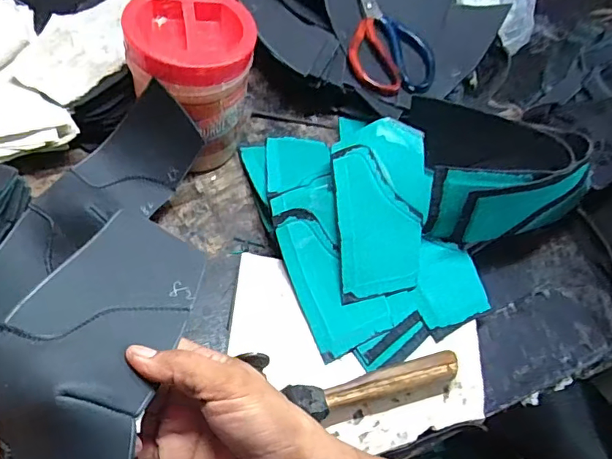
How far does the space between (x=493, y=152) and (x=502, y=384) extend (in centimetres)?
24.7

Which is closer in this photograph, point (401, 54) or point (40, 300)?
point (40, 300)

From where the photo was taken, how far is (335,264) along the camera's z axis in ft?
1.55

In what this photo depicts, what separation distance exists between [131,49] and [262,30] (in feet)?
0.64

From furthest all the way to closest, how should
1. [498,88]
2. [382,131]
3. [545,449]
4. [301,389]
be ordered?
[545,449] > [498,88] > [382,131] > [301,389]

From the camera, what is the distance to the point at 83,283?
27.8 cm

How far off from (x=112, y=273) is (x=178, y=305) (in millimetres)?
45

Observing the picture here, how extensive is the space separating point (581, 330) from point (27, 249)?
526mm

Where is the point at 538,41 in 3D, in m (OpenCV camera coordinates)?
(0.303, -0.243, 0.784)

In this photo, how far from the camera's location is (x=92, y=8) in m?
0.59

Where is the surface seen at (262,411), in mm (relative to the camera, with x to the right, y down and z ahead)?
(-21, 88, 230)

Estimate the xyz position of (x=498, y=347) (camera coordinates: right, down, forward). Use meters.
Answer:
(0.176, 0.115, 0.490)

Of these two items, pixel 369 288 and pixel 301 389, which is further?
pixel 369 288

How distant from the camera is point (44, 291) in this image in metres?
0.26

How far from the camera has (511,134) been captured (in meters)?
0.56

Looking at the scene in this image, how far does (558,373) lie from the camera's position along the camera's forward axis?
48.8 cm

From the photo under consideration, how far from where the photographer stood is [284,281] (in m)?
0.47

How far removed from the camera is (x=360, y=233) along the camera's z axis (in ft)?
1.55

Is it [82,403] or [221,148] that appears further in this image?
[221,148]

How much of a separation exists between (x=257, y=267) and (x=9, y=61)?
33.4cm

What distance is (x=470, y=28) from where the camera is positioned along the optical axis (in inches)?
26.71

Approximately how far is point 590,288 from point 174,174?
1.419ft

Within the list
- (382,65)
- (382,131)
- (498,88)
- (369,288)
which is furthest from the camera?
(498,88)
